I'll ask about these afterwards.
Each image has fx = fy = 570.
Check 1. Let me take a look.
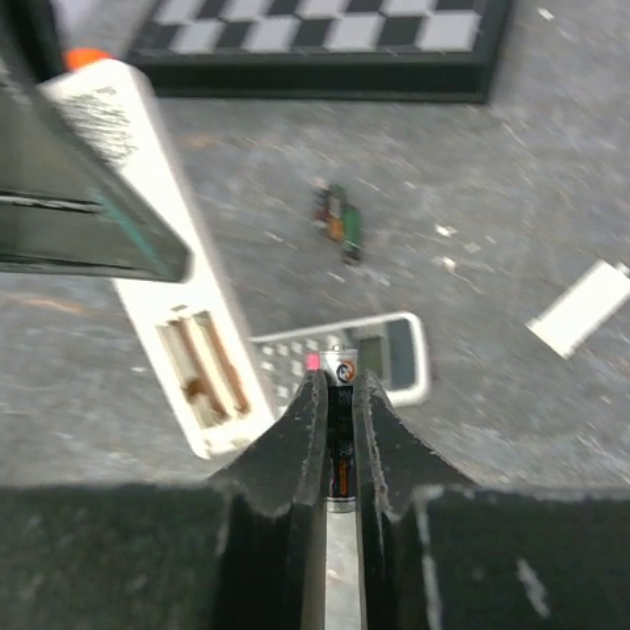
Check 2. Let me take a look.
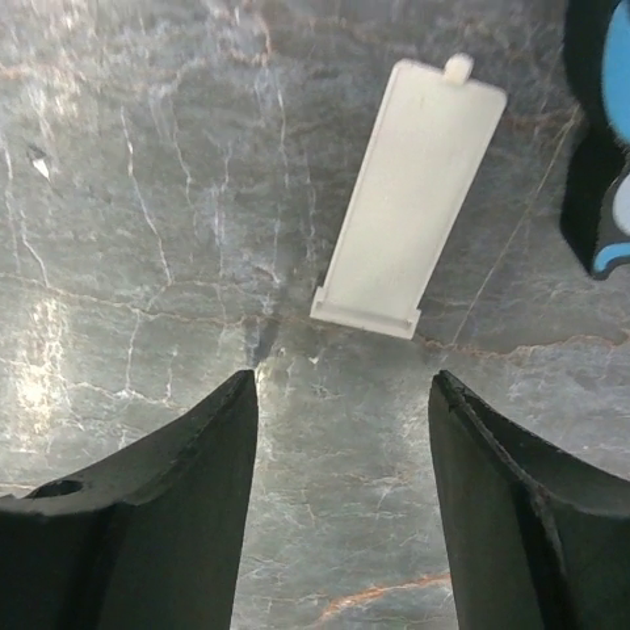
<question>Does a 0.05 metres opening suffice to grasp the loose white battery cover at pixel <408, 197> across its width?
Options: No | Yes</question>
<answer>Yes</answer>
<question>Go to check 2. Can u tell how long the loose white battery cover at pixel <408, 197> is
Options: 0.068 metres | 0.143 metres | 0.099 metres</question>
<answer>0.068 metres</answer>
